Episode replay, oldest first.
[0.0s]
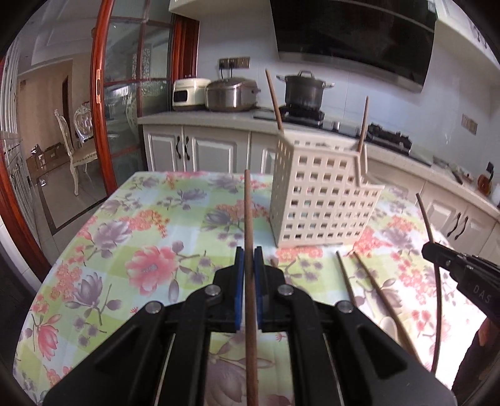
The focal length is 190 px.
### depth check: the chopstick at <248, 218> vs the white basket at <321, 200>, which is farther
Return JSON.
{"result": "white basket"}

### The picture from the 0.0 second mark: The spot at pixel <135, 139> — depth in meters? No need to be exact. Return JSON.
{"result_m": 1.19}

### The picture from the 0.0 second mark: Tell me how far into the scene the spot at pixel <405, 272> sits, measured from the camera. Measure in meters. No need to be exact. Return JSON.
{"result_m": 0.22}

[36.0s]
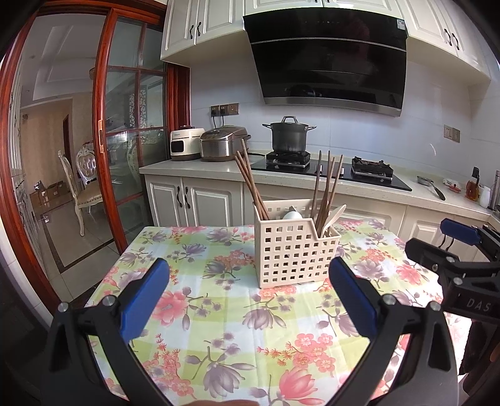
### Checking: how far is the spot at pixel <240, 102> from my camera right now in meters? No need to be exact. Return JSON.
{"result_m": 1.31}

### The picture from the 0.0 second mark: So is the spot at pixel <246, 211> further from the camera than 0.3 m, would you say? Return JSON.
{"result": false}

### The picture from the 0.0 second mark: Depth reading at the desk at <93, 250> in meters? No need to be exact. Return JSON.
{"result_m": 0.22}

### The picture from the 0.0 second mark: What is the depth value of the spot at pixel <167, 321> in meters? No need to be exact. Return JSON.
{"result_m": 0.06}

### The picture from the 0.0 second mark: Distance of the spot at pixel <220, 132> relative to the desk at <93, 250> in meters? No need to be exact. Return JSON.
{"result_m": 0.72}

